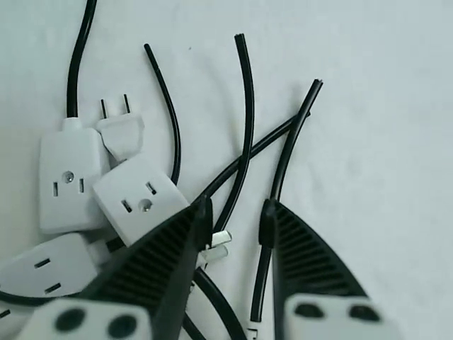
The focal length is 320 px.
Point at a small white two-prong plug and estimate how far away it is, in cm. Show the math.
Location: (120, 135)
Edges: (101, 135), (140, 116)
Apparent size = sqrt((140 - 101)**2 + (135 - 116)**2) = 43 px
Real size ~ 2.2 cm
Distance from the camera = focal length * real size / apparent size = 320 * 2.2 / 43 = 16.4 cm
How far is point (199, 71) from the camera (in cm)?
19.2
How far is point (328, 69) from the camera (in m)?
0.196
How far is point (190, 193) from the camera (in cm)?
17.5
